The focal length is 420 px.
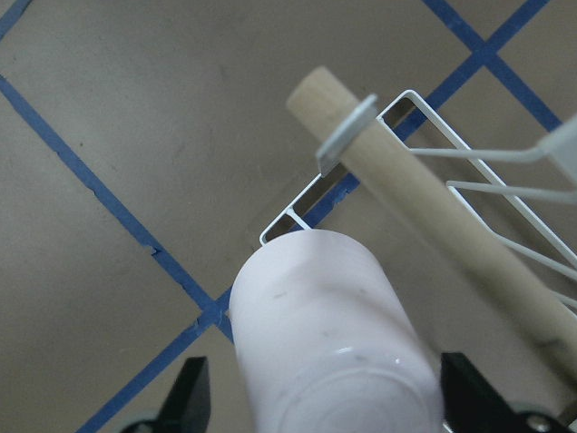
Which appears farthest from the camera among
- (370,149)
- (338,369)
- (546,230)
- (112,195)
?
(112,195)

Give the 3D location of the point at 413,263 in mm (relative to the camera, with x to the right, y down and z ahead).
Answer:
(80, 30, 270)

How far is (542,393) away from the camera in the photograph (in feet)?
0.878

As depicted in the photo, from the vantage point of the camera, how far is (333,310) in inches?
5.22

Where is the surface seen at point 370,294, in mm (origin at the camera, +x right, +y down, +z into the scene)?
(29, 27, 148)

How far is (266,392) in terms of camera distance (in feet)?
0.406

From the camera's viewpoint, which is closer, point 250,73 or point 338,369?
point 338,369

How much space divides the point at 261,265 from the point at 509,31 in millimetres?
216

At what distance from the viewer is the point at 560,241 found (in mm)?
259

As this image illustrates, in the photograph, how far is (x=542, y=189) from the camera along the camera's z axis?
0.857ft

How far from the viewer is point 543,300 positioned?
93 mm

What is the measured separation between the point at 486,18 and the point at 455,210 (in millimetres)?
223

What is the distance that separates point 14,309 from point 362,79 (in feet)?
0.938

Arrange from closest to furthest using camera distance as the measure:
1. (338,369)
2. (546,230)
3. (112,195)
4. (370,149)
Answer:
(370,149)
(338,369)
(546,230)
(112,195)

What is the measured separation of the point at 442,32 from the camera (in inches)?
10.34

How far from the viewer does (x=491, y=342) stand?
268 millimetres

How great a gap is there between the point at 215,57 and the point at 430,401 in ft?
0.776

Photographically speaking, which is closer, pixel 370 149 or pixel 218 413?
pixel 370 149

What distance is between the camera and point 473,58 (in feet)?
0.858

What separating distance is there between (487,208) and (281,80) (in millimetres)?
154

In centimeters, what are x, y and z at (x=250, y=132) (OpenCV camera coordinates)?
(-2.5, -5.5, 27.6)

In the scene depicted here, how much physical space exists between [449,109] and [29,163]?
0.282m
